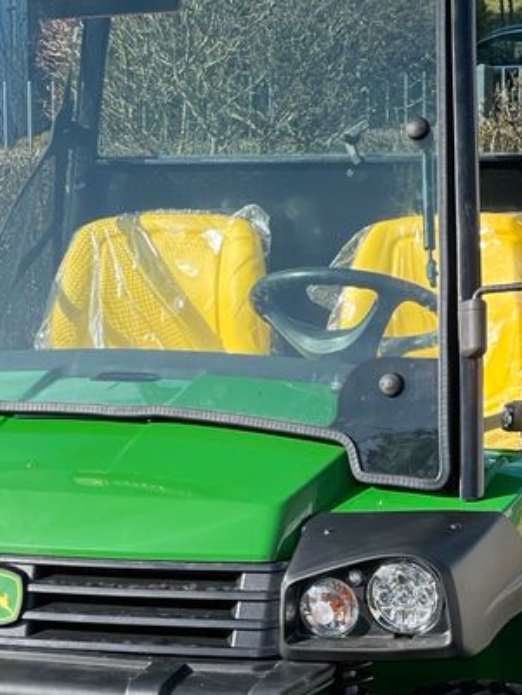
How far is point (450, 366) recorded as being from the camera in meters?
3.53

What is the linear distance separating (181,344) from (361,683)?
79 centimetres

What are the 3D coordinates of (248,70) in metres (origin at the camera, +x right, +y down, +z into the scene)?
(-0.02, -0.54, 4.00)

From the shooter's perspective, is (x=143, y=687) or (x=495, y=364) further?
(x=495, y=364)

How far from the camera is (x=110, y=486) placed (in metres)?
3.38

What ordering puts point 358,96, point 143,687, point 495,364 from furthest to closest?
point 495,364, point 358,96, point 143,687

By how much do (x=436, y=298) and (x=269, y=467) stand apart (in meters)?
0.44

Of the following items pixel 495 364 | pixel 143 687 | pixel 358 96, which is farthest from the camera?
pixel 495 364

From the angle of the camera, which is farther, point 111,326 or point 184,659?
point 111,326

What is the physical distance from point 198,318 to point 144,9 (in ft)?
2.07

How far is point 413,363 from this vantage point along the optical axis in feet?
11.7

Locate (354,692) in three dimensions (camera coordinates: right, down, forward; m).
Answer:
(0.15, 0.57, 3.37)

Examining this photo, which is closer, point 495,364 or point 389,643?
point 389,643

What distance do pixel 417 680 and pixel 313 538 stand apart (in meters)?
0.50

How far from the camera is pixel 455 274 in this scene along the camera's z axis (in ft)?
11.7

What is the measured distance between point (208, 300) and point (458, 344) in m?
0.58

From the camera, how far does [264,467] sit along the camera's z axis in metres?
3.42

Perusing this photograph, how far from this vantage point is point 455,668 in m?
3.68

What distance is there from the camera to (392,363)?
3.58 m

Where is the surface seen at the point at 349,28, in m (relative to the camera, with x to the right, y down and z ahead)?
(0.16, -0.59, 3.82)

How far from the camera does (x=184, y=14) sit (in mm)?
4023

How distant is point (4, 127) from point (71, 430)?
0.88 m

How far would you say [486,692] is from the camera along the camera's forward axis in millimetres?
3551
